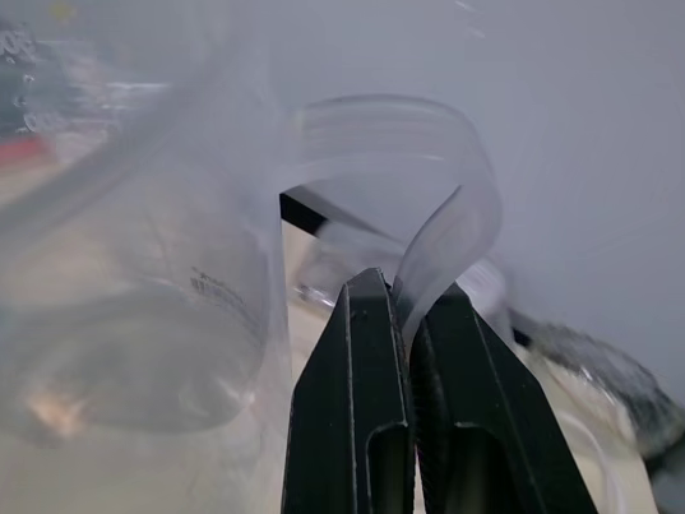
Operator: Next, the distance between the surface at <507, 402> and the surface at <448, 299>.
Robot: 2 cm
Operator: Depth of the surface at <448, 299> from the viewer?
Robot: 8 cm
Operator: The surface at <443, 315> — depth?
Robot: 7 cm
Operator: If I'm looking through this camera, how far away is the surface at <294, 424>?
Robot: 6 cm
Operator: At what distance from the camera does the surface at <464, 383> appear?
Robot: 6 cm
